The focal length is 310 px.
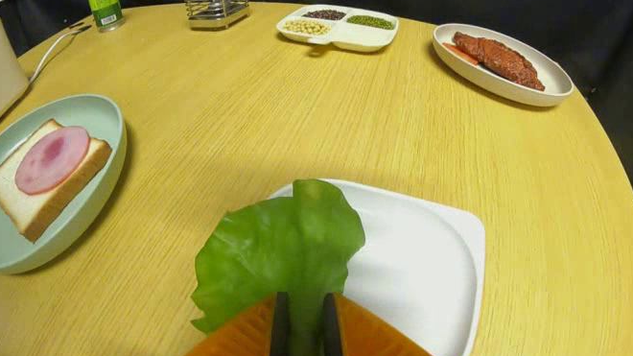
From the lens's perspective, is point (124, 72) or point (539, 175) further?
point (124, 72)

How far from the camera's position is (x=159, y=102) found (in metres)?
0.293

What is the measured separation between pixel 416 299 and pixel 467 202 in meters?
0.093

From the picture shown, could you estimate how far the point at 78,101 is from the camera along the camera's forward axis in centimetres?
23.8

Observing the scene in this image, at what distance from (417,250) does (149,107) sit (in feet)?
0.951

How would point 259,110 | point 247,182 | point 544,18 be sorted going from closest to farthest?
point 247,182 → point 259,110 → point 544,18

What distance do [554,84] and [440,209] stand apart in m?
0.313

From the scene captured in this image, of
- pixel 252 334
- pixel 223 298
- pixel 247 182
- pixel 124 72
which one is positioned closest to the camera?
pixel 252 334

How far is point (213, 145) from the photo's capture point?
247mm

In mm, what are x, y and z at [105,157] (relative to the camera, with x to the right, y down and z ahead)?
(-169, -18, 211)

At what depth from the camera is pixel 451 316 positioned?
5.92 inches

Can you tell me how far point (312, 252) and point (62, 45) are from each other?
78.8 centimetres

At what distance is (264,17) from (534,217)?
50.9 cm

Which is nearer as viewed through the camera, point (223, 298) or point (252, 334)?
point (252, 334)

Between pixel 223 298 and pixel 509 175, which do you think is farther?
pixel 509 175

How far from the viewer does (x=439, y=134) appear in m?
0.260

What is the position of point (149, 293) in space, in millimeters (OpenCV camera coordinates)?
(-101, 81, 160)

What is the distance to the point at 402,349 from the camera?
0.094m

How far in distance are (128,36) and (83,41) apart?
0.165 m

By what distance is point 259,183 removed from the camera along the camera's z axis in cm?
22.0

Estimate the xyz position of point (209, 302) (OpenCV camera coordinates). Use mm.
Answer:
(-54, 73, 142)

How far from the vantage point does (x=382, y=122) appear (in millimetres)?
270

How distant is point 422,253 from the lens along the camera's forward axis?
175 millimetres
